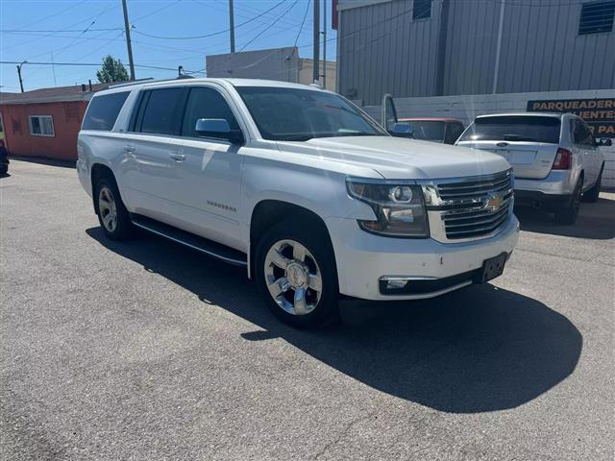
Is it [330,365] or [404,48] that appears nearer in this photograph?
[330,365]

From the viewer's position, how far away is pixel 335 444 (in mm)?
2467

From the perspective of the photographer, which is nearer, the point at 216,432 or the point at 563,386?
the point at 216,432

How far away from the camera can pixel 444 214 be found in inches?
126

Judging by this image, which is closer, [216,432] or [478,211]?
[216,432]

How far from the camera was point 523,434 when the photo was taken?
2.54 meters

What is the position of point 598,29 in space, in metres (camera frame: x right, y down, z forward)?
(8.75, -6.06, 14.46)

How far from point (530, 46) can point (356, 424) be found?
16.3 m

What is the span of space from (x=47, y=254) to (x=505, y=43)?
1552 cm

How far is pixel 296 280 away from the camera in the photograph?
367cm

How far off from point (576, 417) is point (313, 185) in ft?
6.93

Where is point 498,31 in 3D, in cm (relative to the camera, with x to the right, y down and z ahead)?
(636, -665, 1603)

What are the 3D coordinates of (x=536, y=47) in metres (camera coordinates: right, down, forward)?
(7.40, -5.91, 15.51)

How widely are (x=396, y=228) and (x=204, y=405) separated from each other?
161 cm

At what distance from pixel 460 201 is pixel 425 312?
122cm

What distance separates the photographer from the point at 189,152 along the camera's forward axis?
451cm

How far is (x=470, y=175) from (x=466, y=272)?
2.23 ft

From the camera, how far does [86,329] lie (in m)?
3.74

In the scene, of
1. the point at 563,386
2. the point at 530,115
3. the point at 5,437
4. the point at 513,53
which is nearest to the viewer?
the point at 5,437

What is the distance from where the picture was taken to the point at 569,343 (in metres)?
3.59

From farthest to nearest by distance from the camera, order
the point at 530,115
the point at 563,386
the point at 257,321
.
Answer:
the point at 530,115 → the point at 257,321 → the point at 563,386

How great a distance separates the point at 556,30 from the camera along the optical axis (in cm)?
1512

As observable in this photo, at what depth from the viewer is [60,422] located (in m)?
2.62
